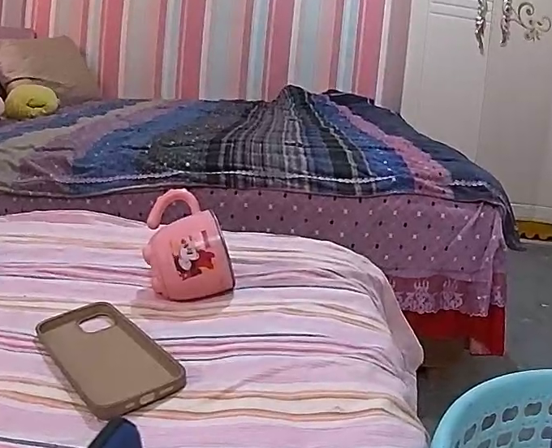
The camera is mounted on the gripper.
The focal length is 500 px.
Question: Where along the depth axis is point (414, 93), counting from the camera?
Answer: 226.5cm.

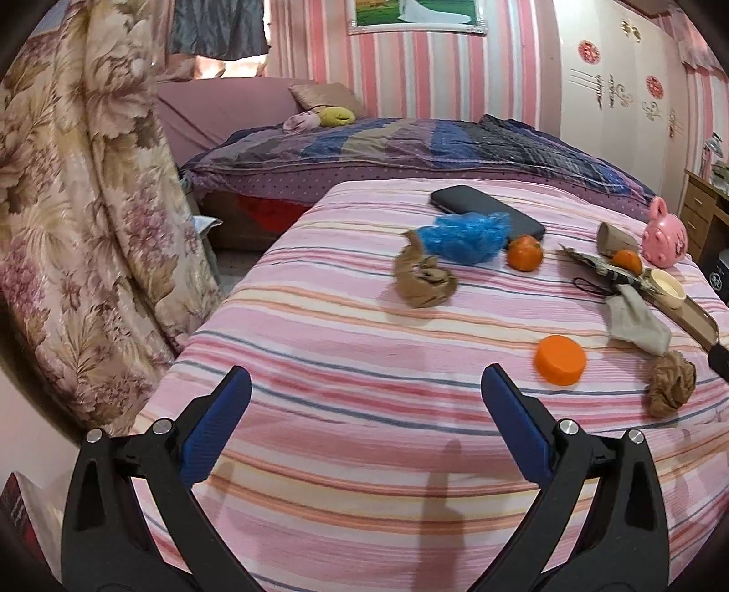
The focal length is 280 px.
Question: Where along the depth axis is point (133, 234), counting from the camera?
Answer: 25.4cm.

